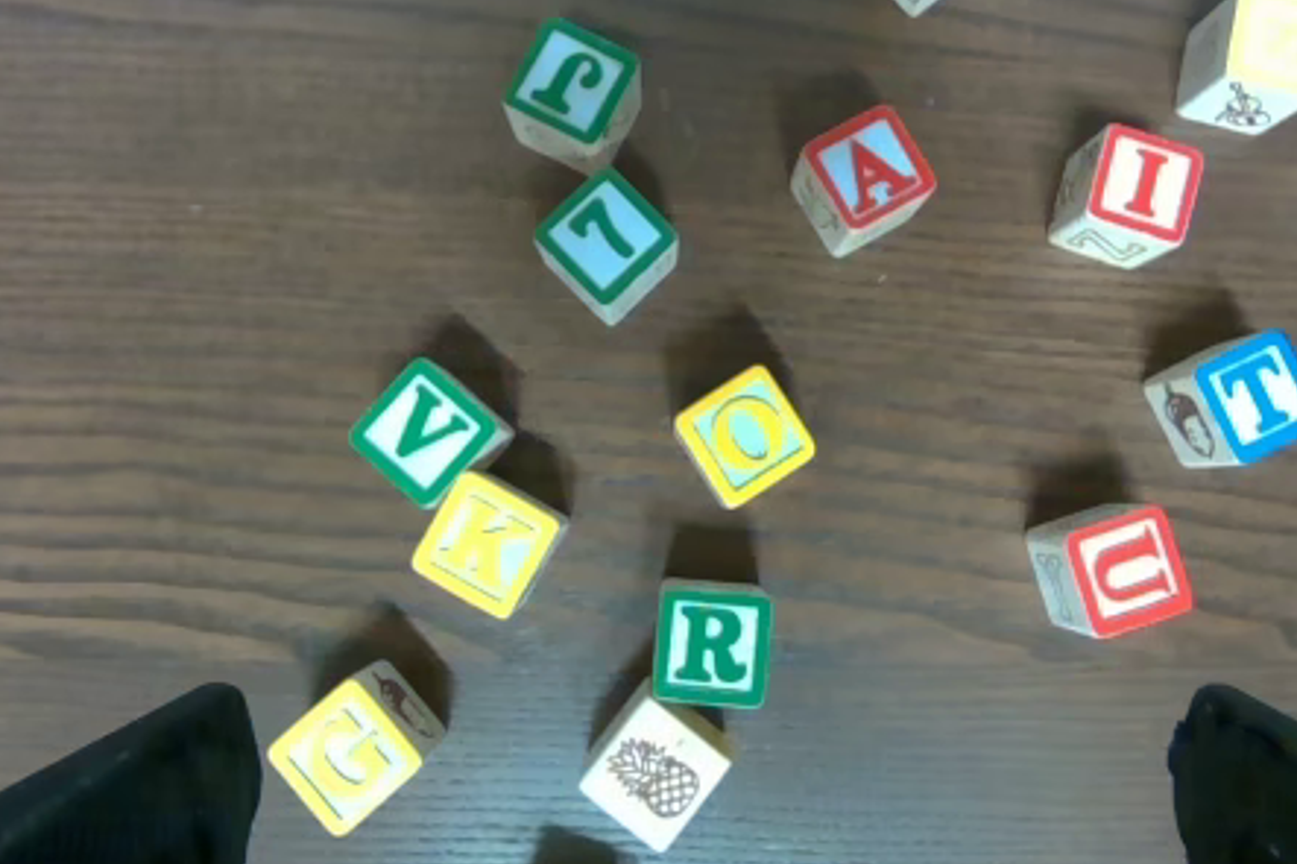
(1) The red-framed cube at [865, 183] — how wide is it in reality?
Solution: about 3.6 cm
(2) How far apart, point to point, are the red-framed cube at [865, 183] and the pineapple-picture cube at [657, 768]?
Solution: about 16.9 cm
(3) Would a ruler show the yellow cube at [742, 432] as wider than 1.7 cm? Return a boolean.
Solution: true
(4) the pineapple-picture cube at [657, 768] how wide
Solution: about 3.1 cm
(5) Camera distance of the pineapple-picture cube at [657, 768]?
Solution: about 24.9 cm
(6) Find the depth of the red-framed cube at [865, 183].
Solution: about 26.8 cm
